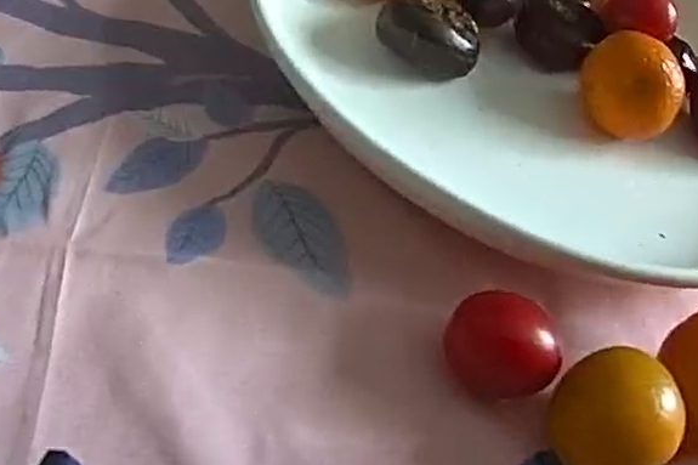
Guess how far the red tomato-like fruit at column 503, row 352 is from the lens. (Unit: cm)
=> 18.8
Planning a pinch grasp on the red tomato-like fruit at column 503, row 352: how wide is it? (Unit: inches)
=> 1.2
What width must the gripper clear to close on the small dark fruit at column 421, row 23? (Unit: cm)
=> 3.9
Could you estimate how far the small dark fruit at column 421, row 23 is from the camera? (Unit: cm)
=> 25.5
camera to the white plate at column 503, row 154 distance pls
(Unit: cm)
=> 25.3
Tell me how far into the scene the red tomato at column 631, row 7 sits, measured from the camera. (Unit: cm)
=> 26.3
